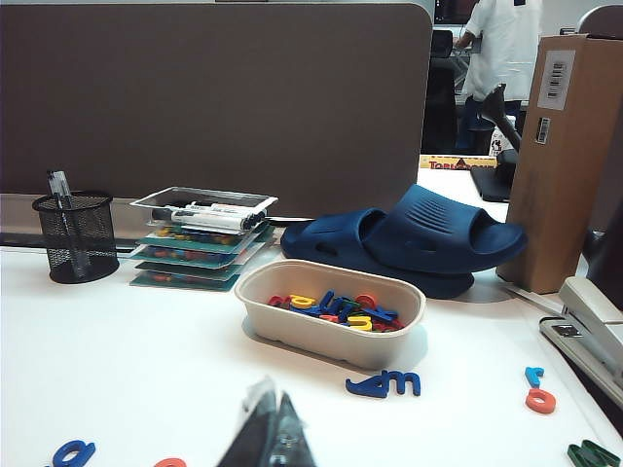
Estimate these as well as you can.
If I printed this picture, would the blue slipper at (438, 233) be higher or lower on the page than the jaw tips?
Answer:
The blue slipper at (438, 233) is higher in the picture.
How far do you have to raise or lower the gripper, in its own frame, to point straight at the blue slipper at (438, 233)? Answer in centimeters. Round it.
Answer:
It's 19 centimeters down in the gripper's frame.
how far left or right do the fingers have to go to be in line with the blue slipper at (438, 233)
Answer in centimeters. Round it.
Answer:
About 14 centimeters to the right.
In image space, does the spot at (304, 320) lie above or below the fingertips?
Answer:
The spot at (304, 320) appears above the fingertips in the photo.
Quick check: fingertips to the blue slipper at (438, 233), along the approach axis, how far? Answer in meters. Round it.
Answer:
Approx. 0.38 meters.
